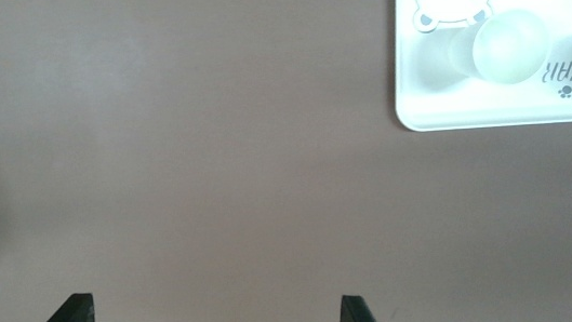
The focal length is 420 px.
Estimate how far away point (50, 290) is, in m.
0.586
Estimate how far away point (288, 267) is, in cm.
56.6
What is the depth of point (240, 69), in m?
0.515
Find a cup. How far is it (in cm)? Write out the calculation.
Position in the image: (503, 49)
Edges: (487, 19), (514, 82)
Span in pixels = sqrt((514 - 487)^2 + (82 - 19)^2) = 69 px
True span ≈ 7.0 cm
Distance = focal length * true span / span in pixels = 420 * 7.0 / 69 = 42.6 cm
